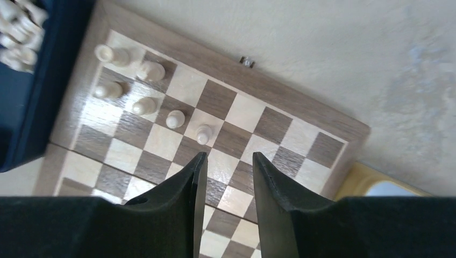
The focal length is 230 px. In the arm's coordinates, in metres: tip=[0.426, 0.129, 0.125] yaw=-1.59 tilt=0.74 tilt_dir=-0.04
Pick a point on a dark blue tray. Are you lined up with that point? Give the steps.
Dark blue tray: at (32, 92)
Going straight down, the gripper lands at: (228, 135)
Gap right in the picture ≈ -0.158 m
Gap up in the picture ≈ 0.041 m
Picture right, in the arm's axes = (cos(yaw), sin(yaw)) = (cos(-1.59), sin(-1.59)) = (-0.019, -1.000)
Picture up, in the arm's axes = (-sin(yaw), cos(yaw)) = (1.000, -0.019)
Move = gap right × picture right + gap up × picture up = -0.158 × (-0.019, -1.000) + 0.041 × (1.000, -0.019) = (0.044, 0.157) m
Target = tip + move = (0.426, 0.129) + (0.044, 0.157) = (0.470, 0.286) m
Distance to move = √(0.044² + 0.157²) = 0.163 m
Lined up (within 0.02 m)? 0.163 ≥ 0.02, so no
